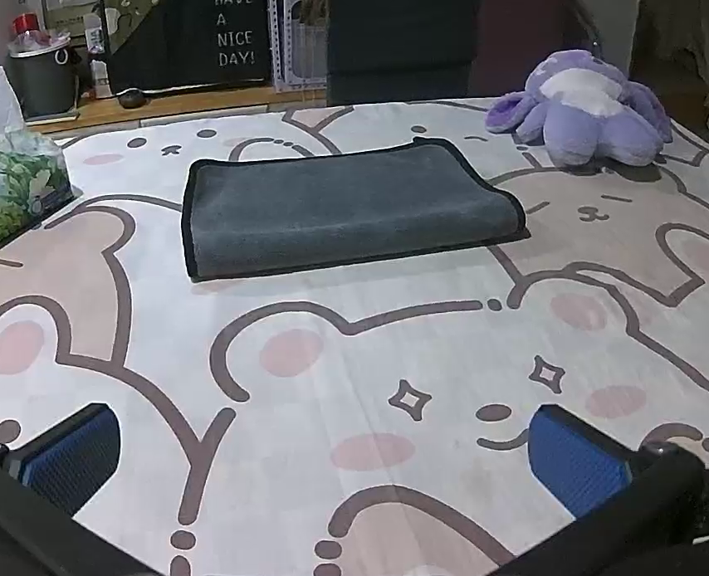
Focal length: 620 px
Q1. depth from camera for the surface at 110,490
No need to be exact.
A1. 0.3 m

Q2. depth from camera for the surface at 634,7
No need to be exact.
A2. 2.3 m

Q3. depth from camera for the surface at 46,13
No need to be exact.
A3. 2.2 m

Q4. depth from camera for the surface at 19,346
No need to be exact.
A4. 0.4 m

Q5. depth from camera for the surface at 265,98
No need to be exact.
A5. 2.3 m

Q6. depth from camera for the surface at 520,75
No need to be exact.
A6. 2.2 m

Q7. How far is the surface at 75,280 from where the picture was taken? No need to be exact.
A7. 0.5 m

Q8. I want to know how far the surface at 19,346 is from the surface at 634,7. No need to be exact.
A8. 2.7 m

